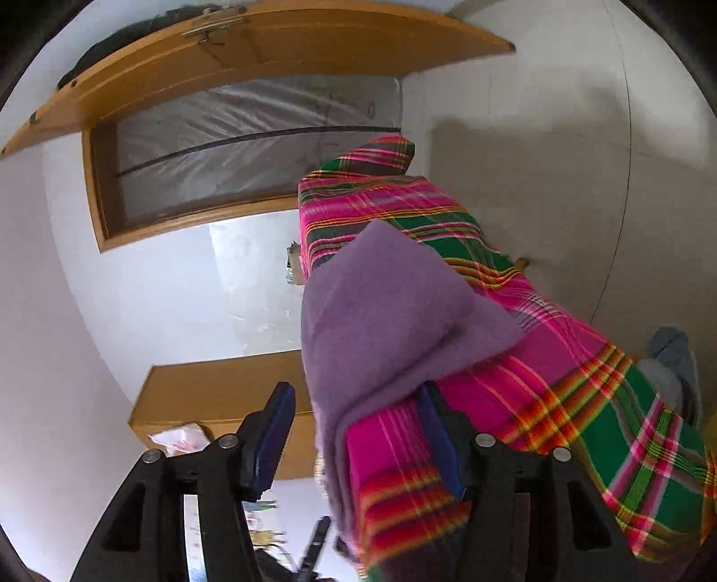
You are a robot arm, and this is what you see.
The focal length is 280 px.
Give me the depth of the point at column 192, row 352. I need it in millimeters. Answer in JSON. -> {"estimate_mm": 1720}
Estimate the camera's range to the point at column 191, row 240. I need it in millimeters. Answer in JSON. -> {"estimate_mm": 1334}
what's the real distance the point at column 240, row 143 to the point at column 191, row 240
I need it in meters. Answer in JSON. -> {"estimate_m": 0.660}
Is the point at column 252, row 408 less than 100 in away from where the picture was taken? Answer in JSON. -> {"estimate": true}
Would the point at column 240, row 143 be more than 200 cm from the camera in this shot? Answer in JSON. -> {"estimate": false}
